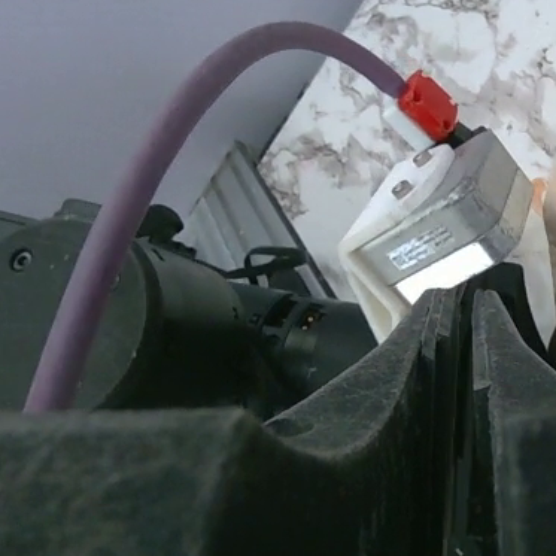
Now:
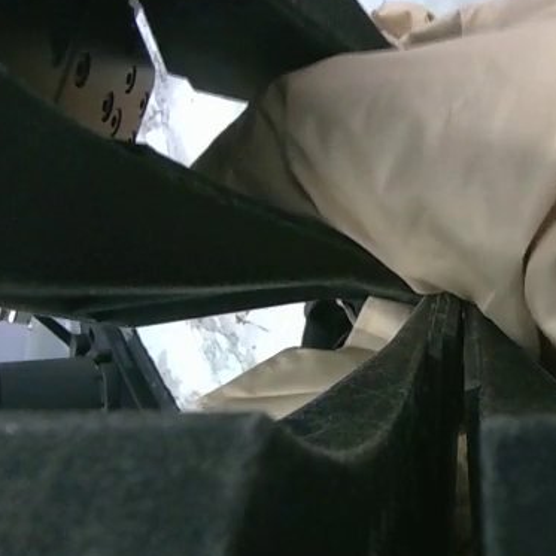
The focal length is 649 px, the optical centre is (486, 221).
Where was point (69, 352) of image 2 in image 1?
hidden
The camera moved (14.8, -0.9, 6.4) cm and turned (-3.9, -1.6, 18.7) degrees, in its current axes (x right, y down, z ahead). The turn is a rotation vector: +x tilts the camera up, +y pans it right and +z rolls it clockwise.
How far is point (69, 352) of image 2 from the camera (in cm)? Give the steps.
In image 1: hidden, so can't triangulate
Depth: about 40.0 cm
